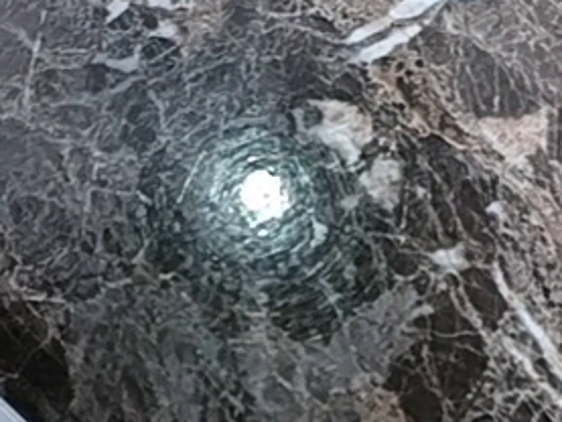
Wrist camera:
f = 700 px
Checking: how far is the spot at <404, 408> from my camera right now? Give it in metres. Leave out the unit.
0.117
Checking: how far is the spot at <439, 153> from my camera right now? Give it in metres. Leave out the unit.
0.134
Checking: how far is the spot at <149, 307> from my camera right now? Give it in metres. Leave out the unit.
0.131
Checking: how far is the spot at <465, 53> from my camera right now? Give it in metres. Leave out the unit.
0.142
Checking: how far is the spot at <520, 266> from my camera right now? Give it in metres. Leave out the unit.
0.124
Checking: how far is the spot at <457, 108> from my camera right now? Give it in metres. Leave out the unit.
0.138
